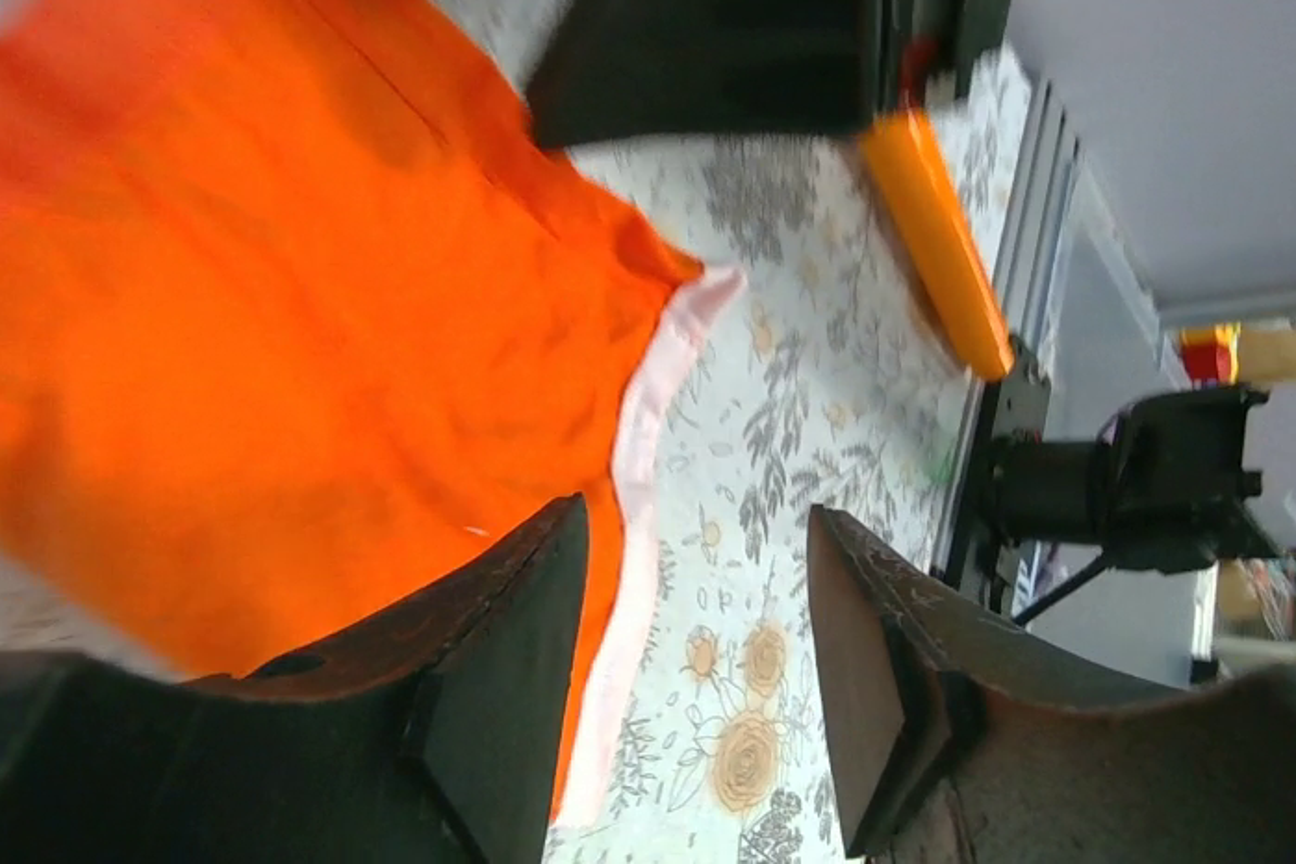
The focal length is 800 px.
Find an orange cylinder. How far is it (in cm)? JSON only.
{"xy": [898, 145], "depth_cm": 38.3}
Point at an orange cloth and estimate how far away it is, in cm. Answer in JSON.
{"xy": [292, 306], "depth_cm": 19.7}
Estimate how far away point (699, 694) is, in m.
0.316
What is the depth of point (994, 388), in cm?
49.3
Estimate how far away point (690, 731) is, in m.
0.311
